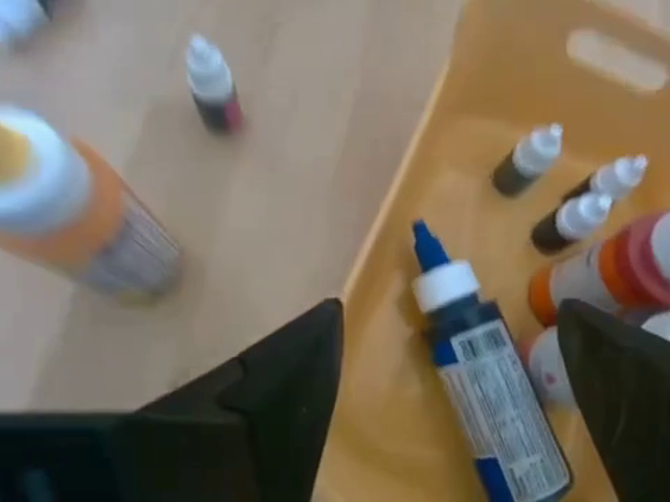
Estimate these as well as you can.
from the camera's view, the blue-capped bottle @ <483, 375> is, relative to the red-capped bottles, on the left.
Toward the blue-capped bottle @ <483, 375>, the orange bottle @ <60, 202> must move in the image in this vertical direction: down.
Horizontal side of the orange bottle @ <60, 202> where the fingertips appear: right
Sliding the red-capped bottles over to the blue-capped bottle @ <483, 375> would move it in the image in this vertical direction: down.
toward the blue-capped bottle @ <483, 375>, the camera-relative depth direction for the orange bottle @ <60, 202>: farther
